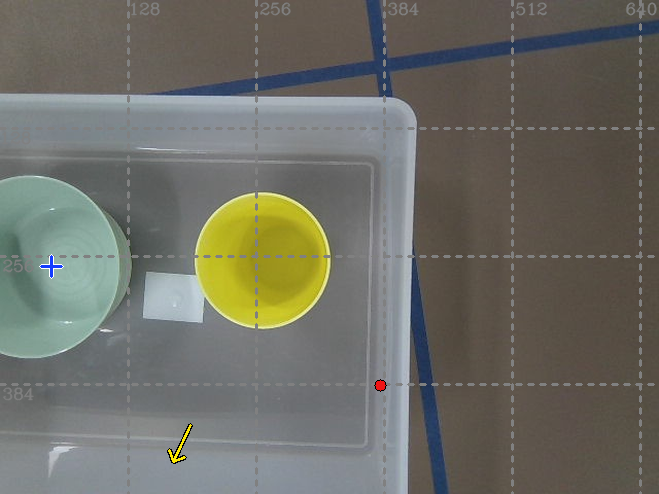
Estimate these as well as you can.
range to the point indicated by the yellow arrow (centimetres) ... 35.2
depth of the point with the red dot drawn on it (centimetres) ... 34.7
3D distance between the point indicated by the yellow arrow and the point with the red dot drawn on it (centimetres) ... 16.2
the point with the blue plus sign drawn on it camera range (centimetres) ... 35.7
